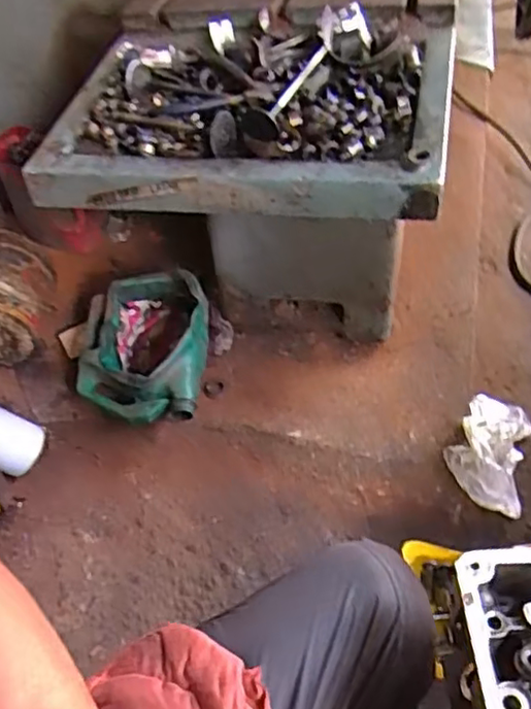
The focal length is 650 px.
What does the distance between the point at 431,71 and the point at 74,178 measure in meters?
0.380

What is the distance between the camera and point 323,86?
68.5 cm

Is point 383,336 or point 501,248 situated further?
point 501,248

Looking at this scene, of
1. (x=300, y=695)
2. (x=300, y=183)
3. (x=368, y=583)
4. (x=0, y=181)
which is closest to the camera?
(x=300, y=695)

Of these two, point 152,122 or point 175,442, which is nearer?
point 152,122

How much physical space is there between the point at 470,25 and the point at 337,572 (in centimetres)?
72.9

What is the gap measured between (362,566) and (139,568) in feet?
2.001

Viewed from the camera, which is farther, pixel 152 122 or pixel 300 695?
pixel 152 122

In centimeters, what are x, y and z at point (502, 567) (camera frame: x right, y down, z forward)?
(15.7, 14.2, 42.3)

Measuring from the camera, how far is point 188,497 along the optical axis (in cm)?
108.7

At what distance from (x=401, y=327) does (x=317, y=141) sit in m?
0.698

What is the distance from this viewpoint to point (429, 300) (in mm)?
1325

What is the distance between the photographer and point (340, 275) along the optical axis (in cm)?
115.9

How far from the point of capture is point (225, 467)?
3.666 ft

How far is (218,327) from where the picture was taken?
1.253 meters

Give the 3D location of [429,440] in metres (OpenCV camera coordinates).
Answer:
(0.276, 0.149, 1.096)

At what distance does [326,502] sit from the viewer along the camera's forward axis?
1078 mm

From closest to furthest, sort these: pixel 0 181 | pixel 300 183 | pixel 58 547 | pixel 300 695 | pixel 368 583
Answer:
pixel 300 695
pixel 368 583
pixel 300 183
pixel 58 547
pixel 0 181

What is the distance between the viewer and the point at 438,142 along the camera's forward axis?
2.004 ft

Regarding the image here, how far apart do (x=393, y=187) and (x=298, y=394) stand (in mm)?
641

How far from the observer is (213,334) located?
4.104 feet

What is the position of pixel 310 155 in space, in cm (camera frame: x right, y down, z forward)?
(4.2, -18.2, 62.6)

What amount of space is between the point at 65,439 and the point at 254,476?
35.7cm
